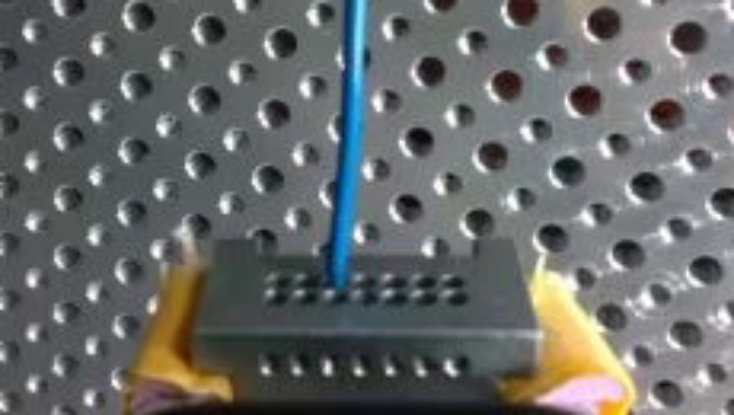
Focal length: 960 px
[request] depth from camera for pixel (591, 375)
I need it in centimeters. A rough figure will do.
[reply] ~11 cm.
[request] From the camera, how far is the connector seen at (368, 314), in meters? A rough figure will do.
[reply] ~0.11 m.
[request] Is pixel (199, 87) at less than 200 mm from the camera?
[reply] No.
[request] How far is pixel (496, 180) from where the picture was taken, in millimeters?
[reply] ~258 mm.
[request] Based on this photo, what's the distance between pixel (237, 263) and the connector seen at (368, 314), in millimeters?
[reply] ~20 mm.
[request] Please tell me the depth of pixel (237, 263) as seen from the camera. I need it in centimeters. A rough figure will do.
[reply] ~12 cm.
